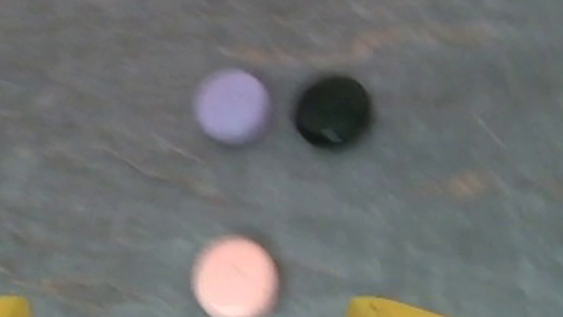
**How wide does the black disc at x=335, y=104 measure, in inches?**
1.8

